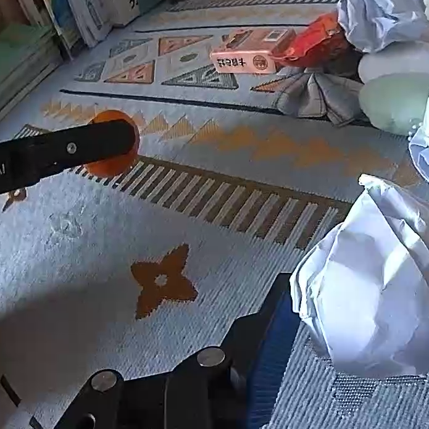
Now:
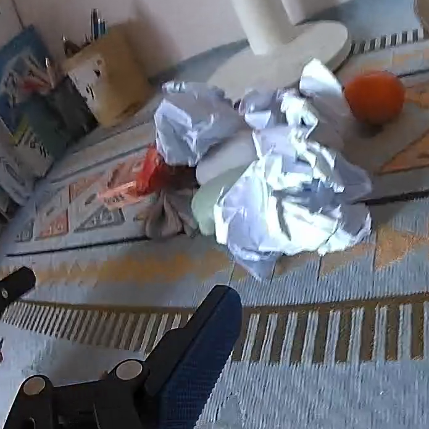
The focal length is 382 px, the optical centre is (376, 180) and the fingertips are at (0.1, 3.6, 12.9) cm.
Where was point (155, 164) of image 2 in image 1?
[324, 36]
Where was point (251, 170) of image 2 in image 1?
out of view
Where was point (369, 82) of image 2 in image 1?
out of view
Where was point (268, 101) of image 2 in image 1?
out of view
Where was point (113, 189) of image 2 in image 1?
[234, 51]
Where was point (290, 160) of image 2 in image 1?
out of view
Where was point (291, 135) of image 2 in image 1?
out of view
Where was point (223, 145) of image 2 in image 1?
[405, 47]
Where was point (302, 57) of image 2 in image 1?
out of view
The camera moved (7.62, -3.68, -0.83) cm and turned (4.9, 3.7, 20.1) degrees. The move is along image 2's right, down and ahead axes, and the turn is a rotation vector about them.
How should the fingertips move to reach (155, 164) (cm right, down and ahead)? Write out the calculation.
In image 1: (324, 36)
Lens distortion: too large to triangulate
Estimated depth ~ 21.5 cm
Right of the camera ~ -14.2 cm
Down from the camera ~ -1.0 cm
Offset = (right, down, depth) - fingertips = (-14.2, -1.0, 21.5) - (0.1, 3.6, 12.9) = (-14.3, -4.6, 8.6) cm
If I closed now, would that point be between the fingertips? no
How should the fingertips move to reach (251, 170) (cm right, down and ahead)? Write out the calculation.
In image 1: out of view, so can't triangulate
Estimated depth ~ 16.2 cm
Right of the camera ~ -5.5 cm
Down from the camera ~ -0.5 cm
Offset = (right, down, depth) - fingertips = (-5.5, -0.5, 16.2) - (0.1, 3.6, 12.9) = (-5.6, -4.1, 3.3) cm
If I closed now, would that point be between the fingertips? no
